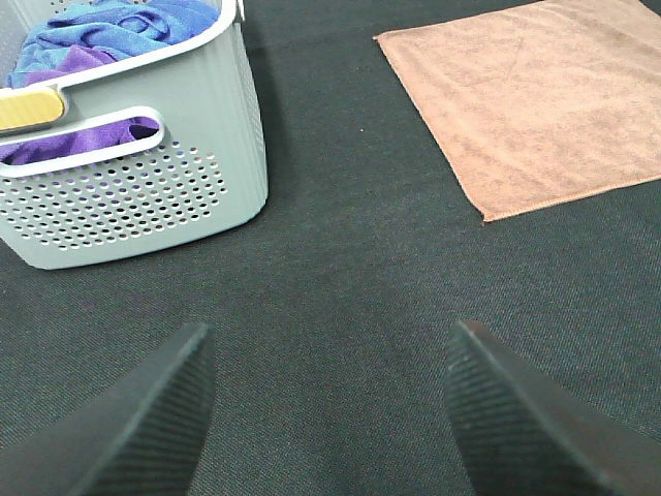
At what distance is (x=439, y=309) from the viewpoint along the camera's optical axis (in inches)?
16.00

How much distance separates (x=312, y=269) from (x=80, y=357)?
19.8 centimetres

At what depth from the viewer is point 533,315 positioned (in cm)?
39.6

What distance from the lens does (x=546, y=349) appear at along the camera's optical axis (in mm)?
377

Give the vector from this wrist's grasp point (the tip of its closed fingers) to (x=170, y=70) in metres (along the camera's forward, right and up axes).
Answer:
(0.216, -0.104, 0.133)

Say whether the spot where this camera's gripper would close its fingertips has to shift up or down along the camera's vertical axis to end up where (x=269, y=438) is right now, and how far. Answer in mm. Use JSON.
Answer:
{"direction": "down", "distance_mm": 116}

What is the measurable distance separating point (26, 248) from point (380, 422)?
1.059ft

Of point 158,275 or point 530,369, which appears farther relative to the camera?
point 158,275

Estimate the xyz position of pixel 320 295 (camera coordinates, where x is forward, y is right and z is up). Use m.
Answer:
(0.425, -0.007, -0.058)

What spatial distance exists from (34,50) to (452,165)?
0.440 metres

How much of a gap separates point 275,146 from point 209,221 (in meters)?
0.136

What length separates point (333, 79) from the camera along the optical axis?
620mm

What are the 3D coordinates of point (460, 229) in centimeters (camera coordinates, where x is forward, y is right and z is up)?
(45.6, 11.7, -0.4)

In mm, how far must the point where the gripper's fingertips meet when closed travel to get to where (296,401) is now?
267

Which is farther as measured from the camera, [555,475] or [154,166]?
[154,166]

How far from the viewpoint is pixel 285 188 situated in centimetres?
50.9

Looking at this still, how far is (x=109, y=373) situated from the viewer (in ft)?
1.305

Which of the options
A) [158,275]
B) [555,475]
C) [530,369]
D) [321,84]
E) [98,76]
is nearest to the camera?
[555,475]

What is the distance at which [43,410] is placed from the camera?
1.258ft

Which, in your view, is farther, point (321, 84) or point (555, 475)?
point (321, 84)

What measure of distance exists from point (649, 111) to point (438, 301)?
32.2 cm

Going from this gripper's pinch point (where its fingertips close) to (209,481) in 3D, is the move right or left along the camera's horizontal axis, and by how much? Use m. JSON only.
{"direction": "left", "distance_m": 0.079}

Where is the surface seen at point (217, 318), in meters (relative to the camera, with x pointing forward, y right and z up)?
(0.420, -0.092, -0.077)

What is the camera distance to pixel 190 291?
0.440m

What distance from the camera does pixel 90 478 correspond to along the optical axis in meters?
0.063

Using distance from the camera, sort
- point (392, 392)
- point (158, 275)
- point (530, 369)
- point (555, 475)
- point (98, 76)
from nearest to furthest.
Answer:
1. point (555, 475)
2. point (530, 369)
3. point (98, 76)
4. point (392, 392)
5. point (158, 275)

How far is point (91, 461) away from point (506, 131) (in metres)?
0.528
